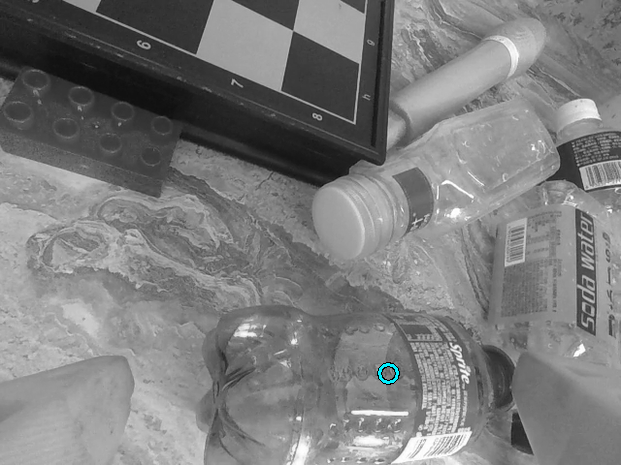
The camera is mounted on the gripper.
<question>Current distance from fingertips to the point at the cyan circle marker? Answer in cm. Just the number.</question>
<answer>5.5</answer>
